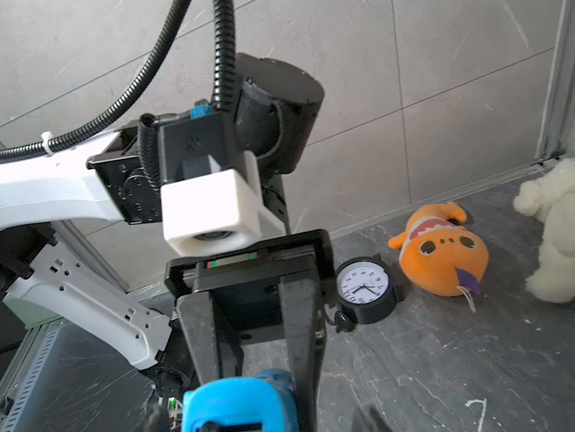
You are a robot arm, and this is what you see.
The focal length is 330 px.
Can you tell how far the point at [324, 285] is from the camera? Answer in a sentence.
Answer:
Relative to the camera, the point at [324, 285] sits at a depth of 0.200 metres.
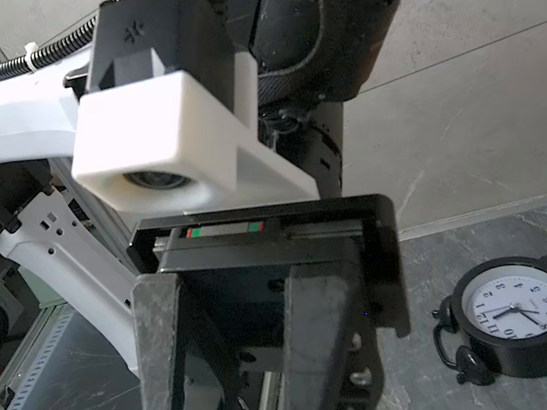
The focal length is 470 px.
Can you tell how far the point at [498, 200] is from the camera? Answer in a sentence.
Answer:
Relative to the camera, the point at [498, 200] sits at a depth of 0.698 metres.
